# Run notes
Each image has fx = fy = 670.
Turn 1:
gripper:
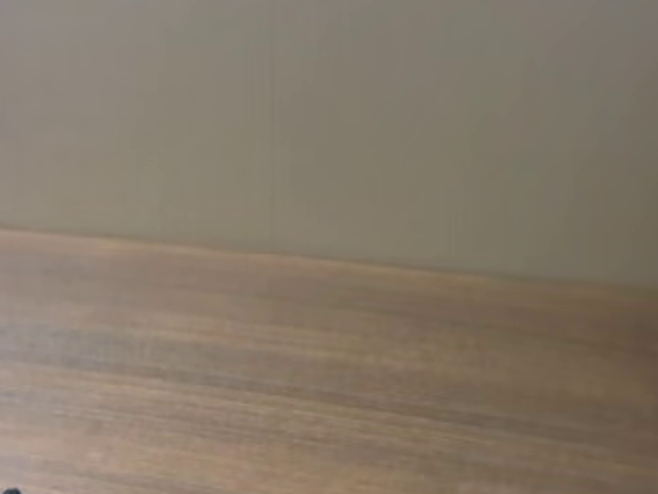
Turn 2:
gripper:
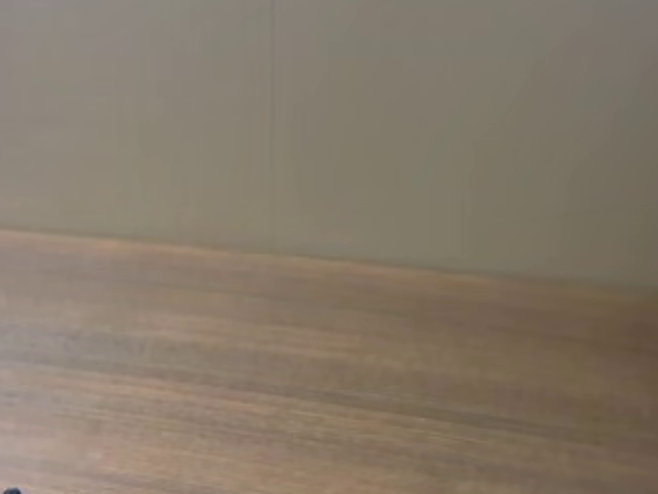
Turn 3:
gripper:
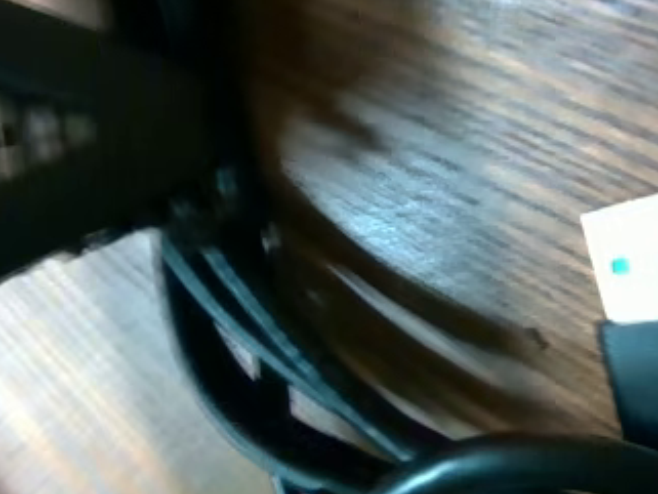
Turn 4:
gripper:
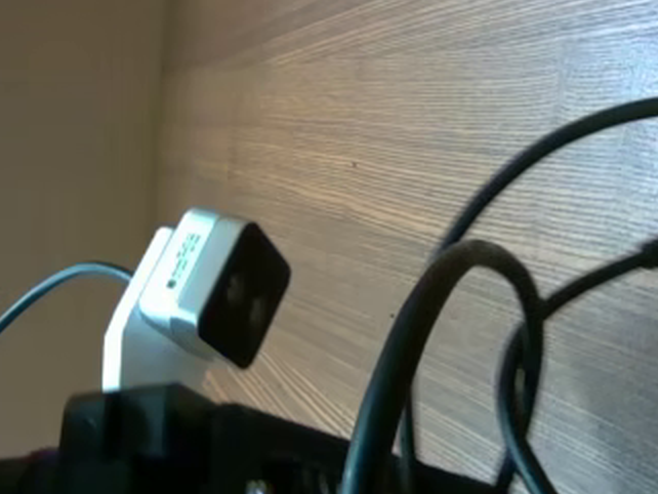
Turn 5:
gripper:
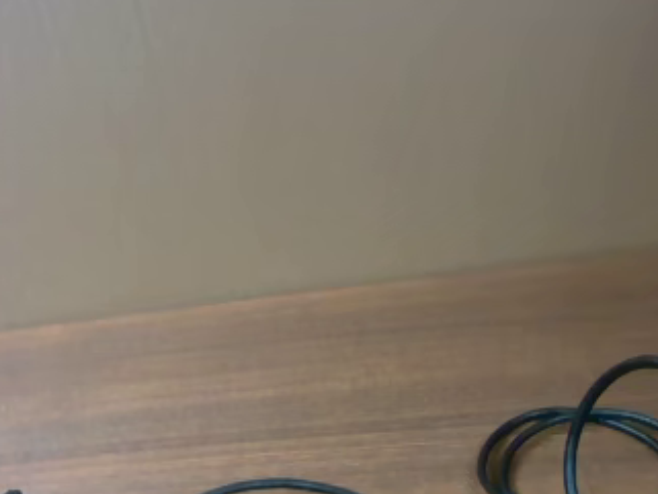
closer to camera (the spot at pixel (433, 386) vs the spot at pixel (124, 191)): spot at pixel (433, 386)
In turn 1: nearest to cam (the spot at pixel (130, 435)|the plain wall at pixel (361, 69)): spot at pixel (130, 435)
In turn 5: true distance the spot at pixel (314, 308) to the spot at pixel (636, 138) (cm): 31.5
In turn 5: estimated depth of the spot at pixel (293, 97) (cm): 58.4
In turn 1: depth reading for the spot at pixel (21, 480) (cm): 35.9
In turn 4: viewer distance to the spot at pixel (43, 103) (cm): 75.2
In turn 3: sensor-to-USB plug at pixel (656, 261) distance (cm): 6.8
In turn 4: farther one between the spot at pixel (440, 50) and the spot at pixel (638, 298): spot at pixel (440, 50)
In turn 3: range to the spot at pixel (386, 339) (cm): 10.4
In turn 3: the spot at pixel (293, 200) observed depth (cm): 10.8
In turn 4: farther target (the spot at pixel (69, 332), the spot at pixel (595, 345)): spot at pixel (69, 332)
